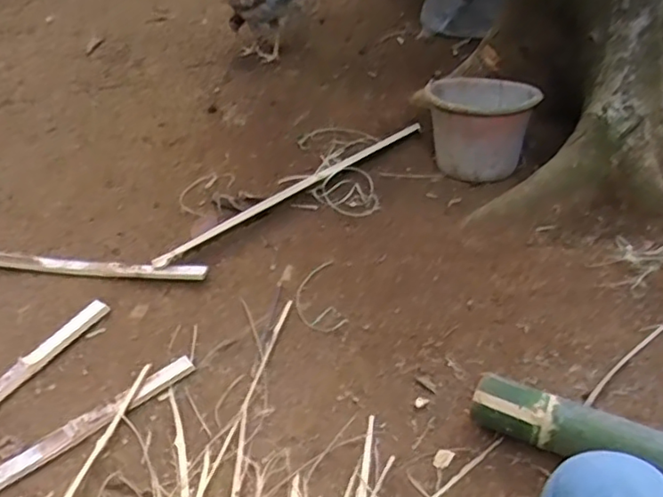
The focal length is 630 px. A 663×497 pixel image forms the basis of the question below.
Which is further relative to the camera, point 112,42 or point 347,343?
point 112,42

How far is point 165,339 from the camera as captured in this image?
117.3cm

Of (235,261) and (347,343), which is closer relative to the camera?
(347,343)

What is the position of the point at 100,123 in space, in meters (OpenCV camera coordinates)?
(-0.659, -0.358, 1.843)

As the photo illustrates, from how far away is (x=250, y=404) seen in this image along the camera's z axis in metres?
1.034

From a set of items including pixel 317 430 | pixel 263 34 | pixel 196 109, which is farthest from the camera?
pixel 263 34

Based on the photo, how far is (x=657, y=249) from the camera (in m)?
1.225

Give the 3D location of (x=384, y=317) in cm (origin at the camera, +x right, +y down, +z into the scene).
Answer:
(10.0, 13.0, 116.1)

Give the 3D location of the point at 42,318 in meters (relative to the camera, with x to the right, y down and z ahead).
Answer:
(-0.568, 0.139, 1.265)

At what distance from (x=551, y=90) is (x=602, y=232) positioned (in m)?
0.558

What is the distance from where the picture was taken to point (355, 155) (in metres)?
1.565

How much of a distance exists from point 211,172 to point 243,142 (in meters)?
0.152

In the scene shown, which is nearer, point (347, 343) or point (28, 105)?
point (347, 343)

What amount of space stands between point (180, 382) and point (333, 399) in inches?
10.40

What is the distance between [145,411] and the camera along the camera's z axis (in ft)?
3.433

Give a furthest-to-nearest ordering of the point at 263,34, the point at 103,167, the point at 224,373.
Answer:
the point at 263,34, the point at 103,167, the point at 224,373

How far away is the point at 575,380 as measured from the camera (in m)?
1.013

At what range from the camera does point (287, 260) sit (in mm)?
1325

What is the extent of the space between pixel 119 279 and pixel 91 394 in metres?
0.281

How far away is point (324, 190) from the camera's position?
1.482 m

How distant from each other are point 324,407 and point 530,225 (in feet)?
2.070

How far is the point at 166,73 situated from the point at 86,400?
130.9cm

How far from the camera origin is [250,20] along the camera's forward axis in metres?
1.998
